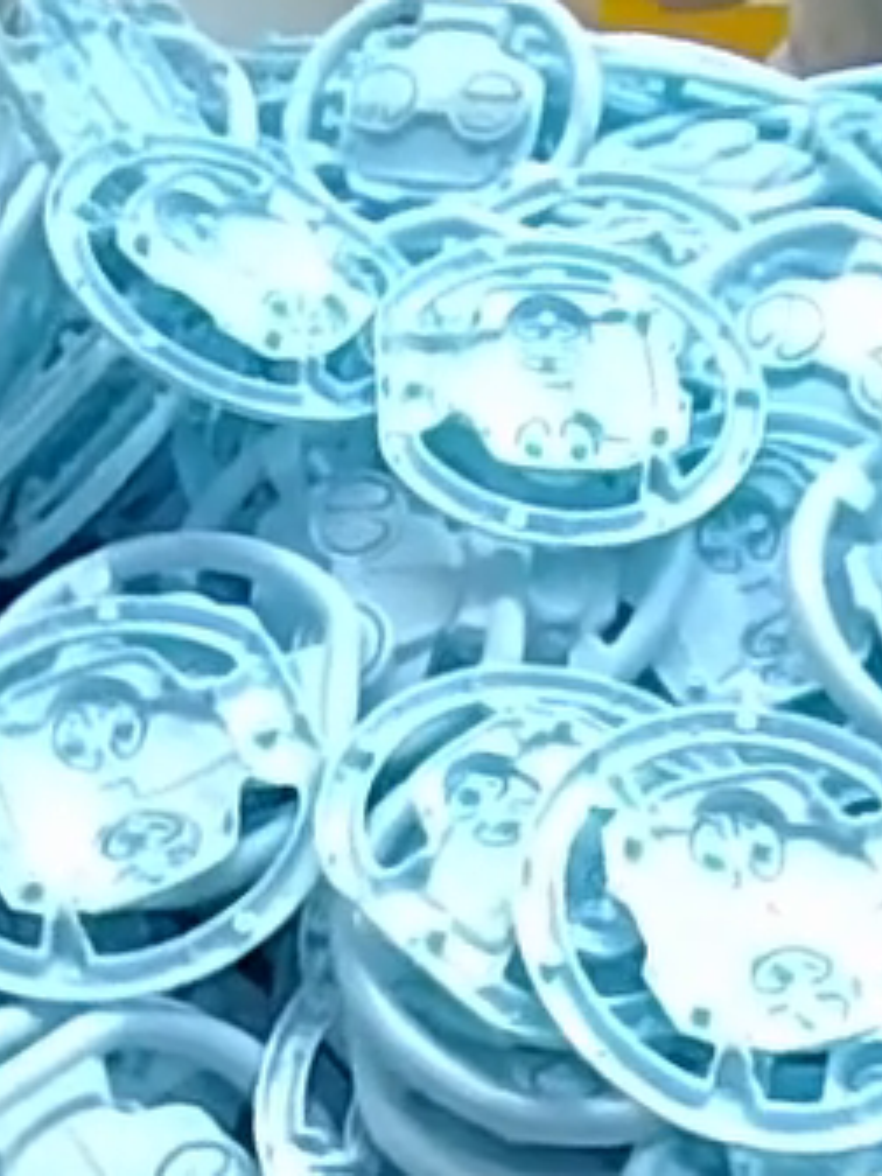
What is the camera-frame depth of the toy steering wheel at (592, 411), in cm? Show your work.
Opposite edges: (373, 391), (765, 391)
True size across the line of sight ≈ 10.4 cm
Size in pixels = 765 − 373 = 392 px
Focal length ≈ 1960 px
Depth = focal length × true size ÷ size in pixels = 1960 × 10.4 ÷ 392 = 52.0 cm
